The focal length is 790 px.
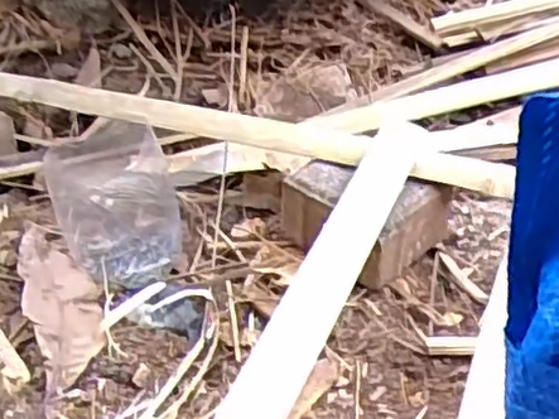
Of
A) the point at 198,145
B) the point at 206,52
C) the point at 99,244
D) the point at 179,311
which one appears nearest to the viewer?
the point at 179,311

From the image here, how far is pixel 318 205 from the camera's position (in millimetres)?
580

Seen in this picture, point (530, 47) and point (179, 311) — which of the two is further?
point (530, 47)

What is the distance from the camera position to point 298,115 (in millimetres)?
752

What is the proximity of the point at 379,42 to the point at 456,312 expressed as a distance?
0.349 meters

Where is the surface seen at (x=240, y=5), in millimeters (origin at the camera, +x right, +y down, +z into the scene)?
(-41, -216, 841)

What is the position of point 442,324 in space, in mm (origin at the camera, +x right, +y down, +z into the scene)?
(116, 82, 560)

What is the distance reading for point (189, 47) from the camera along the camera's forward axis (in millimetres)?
800

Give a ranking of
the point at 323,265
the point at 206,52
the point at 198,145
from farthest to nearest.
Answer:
the point at 206,52
the point at 198,145
the point at 323,265

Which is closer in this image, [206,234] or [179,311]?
[179,311]

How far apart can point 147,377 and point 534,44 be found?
49.0 centimetres

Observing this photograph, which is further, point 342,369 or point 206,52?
point 206,52

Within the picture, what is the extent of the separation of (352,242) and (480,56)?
0.316 m

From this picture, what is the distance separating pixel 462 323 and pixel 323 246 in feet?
0.413

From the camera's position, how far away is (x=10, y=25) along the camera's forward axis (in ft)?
2.660

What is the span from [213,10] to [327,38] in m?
0.130

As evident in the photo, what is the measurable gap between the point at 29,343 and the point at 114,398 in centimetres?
8.2

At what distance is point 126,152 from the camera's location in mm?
694

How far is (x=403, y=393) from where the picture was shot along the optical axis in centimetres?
51.6

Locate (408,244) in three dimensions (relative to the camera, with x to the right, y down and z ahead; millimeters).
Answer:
(95, 26, 585)

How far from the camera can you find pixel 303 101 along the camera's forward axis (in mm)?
760

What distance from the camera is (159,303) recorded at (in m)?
0.567

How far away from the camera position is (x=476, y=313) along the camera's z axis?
573 millimetres
